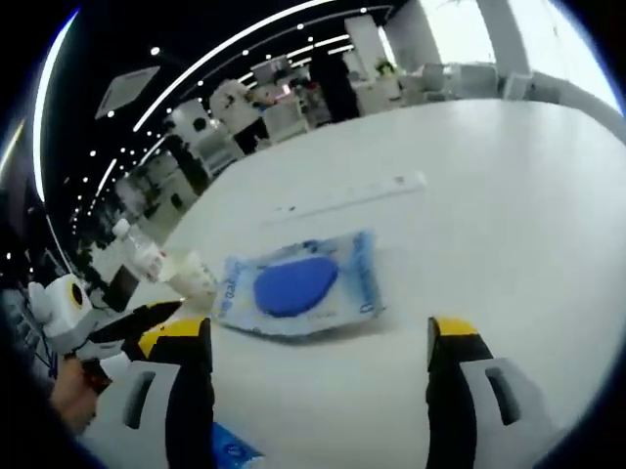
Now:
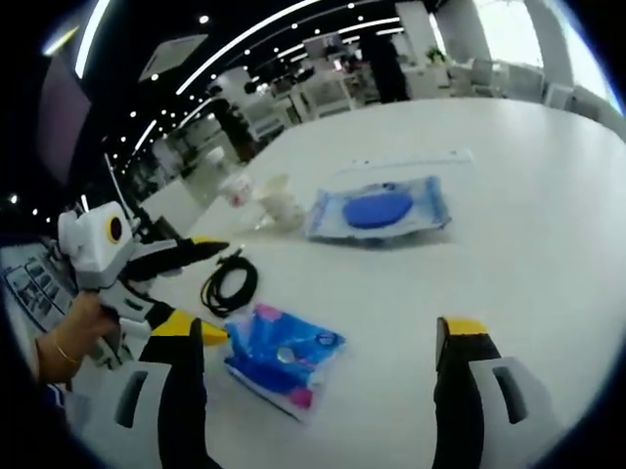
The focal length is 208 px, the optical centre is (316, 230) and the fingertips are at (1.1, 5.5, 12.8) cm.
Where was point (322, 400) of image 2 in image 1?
out of view
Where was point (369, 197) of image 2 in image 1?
[285, 266]
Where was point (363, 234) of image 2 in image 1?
[272, 328]
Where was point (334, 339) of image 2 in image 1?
[241, 452]
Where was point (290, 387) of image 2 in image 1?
out of view
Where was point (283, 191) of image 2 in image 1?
[184, 269]
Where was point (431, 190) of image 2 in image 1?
[361, 253]
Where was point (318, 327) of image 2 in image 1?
[229, 436]
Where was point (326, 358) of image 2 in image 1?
[244, 461]
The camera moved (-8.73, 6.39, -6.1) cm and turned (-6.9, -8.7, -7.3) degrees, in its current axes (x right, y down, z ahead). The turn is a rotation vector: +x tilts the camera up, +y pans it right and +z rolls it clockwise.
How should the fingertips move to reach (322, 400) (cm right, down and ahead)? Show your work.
Match in image 1: out of view, so can't triangulate
Depth ≈ 15.0 cm
Right of the camera ≈ 0.5 cm
Down from the camera ≈ 16.3 cm
From the fingertips = (right, down, depth) - fingertips = (0.5, 16.3, 15.0) - (1.1, 5.5, 12.8) = (-0.6, 10.8, 2.2) cm
Would the fingertips close on that exact spot? no
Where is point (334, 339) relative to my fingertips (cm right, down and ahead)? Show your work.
Match in image 1: (241, 452)
Lens distortion: too large to triangulate
Depth ≈ 17.8 cm
Right of the camera ≈ 1.6 cm
Down from the camera ≈ 10.4 cm
From the fingertips = (right, down, depth) - fingertips = (1.6, 10.4, 17.8) - (1.1, 5.5, 12.8) = (0.5, 4.9, 5.0) cm
Would the fingertips close on that exact spot? no
